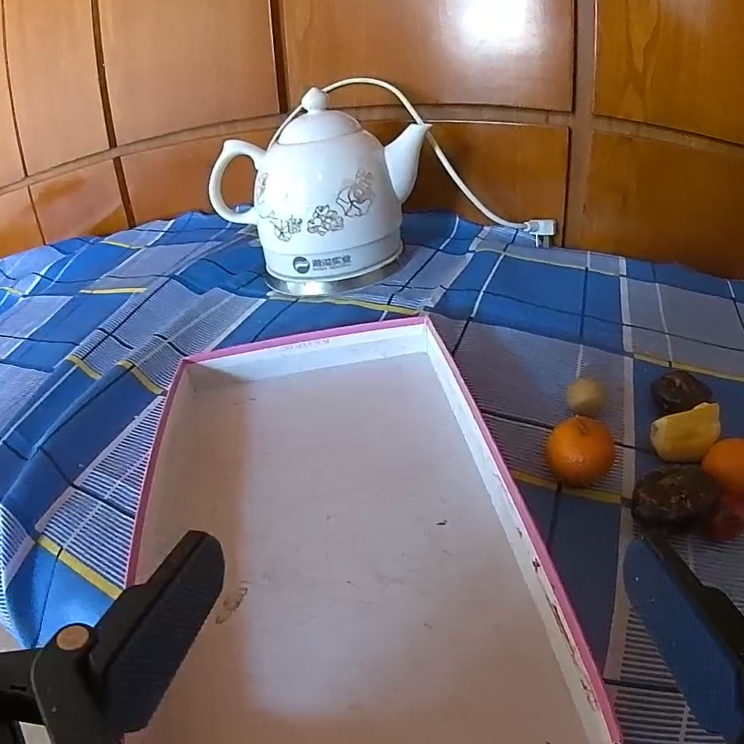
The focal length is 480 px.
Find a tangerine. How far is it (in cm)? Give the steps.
Location: (580, 449)
Endpoints: (563, 421), (596, 480)
Size in pixels = sqrt((596 - 563)^2 + (480 - 421)^2) = 68 px
Physical size ≈ 3.7 cm
Distance from the camera = focal length * physical size / size in pixels = 480 * 3.7 / 68 = 26.1 cm
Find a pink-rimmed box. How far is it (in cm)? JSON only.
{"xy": [389, 661], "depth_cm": 18.5}
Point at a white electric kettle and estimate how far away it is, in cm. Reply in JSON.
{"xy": [328, 188], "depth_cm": 40.3}
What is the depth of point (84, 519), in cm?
24.1
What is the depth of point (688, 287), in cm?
46.5
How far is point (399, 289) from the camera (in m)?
0.456
